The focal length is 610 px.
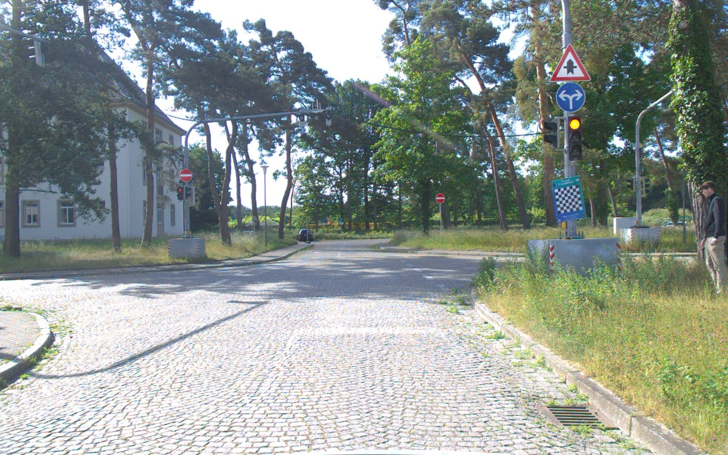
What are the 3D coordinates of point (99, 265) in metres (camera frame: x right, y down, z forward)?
(-11.39, 1.66, 25.76)

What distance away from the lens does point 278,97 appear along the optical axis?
3333 cm

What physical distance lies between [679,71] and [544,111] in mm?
22845

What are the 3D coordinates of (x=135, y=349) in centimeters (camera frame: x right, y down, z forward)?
(-326, 166, 851)

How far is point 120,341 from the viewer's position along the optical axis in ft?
30.3

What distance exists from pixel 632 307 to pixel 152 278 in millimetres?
15890

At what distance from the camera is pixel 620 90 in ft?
135

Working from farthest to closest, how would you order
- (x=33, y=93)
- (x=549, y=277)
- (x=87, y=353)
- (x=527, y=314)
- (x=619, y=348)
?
(x=33, y=93)
(x=549, y=277)
(x=527, y=314)
(x=87, y=353)
(x=619, y=348)

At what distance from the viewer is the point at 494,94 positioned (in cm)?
4126

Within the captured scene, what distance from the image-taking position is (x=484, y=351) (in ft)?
25.6

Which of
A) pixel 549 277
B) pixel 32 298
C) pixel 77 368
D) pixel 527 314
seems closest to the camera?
pixel 77 368

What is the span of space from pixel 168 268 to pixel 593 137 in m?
29.8

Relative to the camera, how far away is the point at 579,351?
6759 mm

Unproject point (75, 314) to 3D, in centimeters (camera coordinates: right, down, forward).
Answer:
(-624, 183, 1295)

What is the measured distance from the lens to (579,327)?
759 cm

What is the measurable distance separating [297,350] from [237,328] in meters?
2.21

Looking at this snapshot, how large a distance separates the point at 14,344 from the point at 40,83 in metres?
20.3

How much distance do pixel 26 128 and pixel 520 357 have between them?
2933 cm

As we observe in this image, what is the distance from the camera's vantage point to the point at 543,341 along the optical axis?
7709 millimetres

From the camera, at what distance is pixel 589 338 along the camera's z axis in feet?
23.2

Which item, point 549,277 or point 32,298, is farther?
point 32,298

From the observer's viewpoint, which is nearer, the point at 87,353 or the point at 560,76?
the point at 87,353

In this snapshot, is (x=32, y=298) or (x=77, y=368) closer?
(x=77, y=368)
